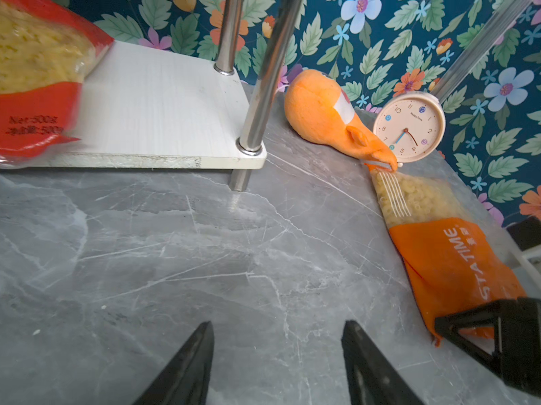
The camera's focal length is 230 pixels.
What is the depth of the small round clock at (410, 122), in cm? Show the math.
Actual span: about 12.2 cm
Edge pixels: (392, 99), (432, 150)
Span in the image = sqrt((432 - 392)^2 + (150 - 99)^2) = 65 px
Depth = focal length * actual span / span in the image = 230 * 12.2 / 65 = 43.2 cm
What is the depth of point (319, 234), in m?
0.31
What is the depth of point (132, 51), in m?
0.29
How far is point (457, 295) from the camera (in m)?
0.28
